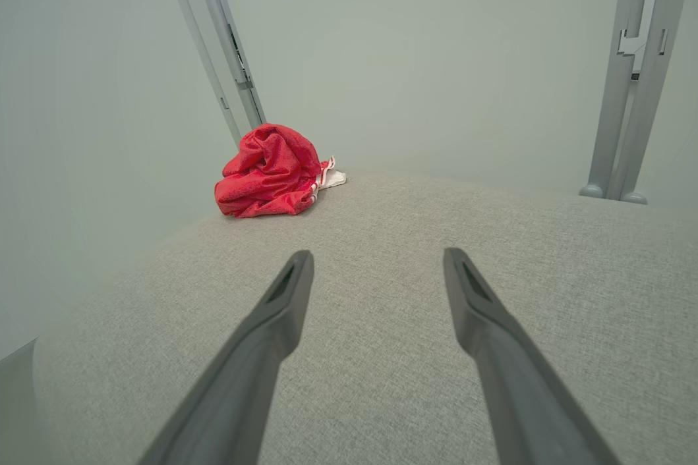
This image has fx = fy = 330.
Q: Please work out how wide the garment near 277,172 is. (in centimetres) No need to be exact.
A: Side to side, the width of the garment near 277,172 is about 16 centimetres.
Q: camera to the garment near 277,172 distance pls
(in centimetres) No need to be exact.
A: The garment near 277,172 lies at roughly 47 centimetres from the camera.
